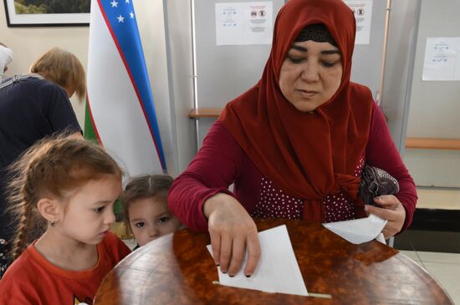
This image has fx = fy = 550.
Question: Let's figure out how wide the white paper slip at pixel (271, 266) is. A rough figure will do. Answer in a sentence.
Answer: The real-world width of the white paper slip at pixel (271, 266) is close to 0.14 meters.

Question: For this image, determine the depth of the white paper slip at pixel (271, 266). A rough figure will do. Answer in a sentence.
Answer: The white paper slip at pixel (271, 266) has a depth from the camera of 1.01 meters.

